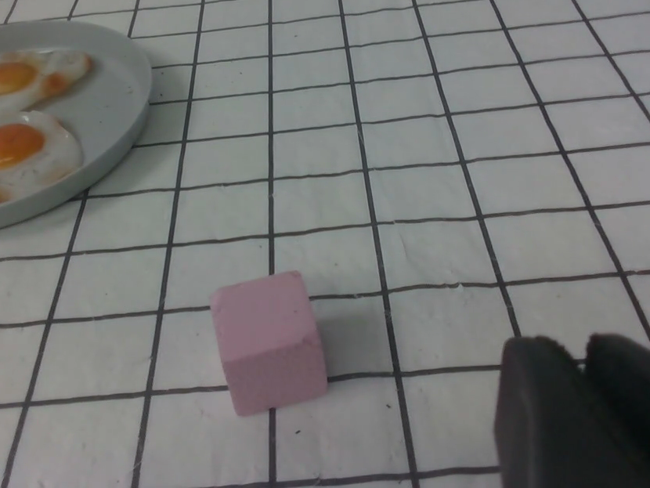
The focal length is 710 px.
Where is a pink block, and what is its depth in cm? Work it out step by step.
Pixel: (269, 339)
Edge pixels: (253, 280), (284, 405)
Span in pixels = √((284 - 253)² + (405 - 280)²) = 129 px
Physical span ≈ 4.7 cm
Distance = focal length × physical span / span in pixels = 710 × 4.7 / 129 = 25.9 cm
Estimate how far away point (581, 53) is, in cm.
40.3
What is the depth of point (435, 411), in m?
0.256
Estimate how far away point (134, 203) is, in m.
0.356
